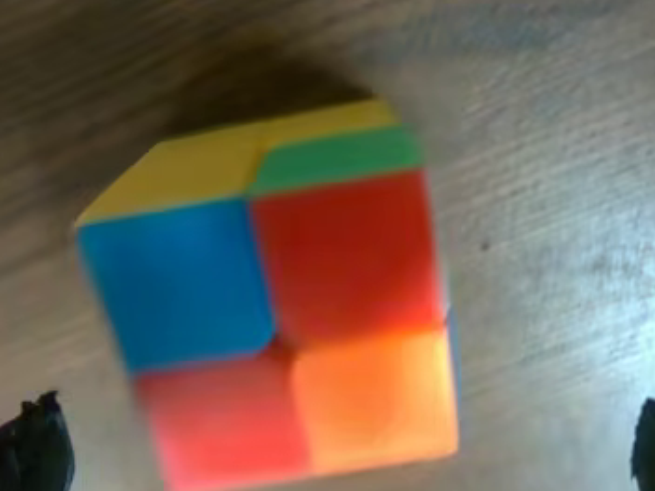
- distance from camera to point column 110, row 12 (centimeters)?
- Approximately 12.2 cm.
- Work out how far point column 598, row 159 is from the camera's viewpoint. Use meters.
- Approximately 0.135 m.
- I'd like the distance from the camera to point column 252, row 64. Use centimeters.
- Approximately 12.6 cm.
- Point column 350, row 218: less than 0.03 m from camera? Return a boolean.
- False
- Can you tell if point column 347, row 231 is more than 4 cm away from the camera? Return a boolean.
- True
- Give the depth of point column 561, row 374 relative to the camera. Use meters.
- Approximately 0.157 m.
